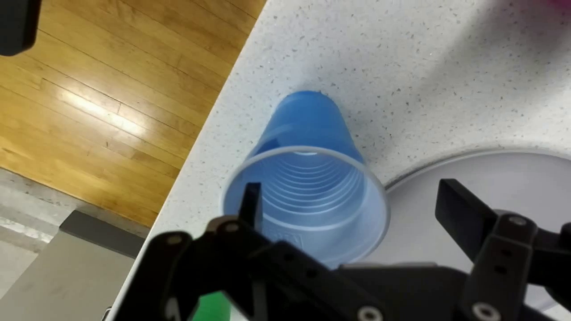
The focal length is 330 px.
Question: How far does the camera sit from the spot at pixel (x=32, y=305) (mm)?
Answer: 1207 mm

Question: Which of the spot at pixel (x=198, y=19) or the spot at pixel (x=408, y=191) is the shorter distance from the camera?
Answer: the spot at pixel (x=408, y=191)

Question: Depth reading at the spot at pixel (x=406, y=201) (mm)?
Answer: 312 mm

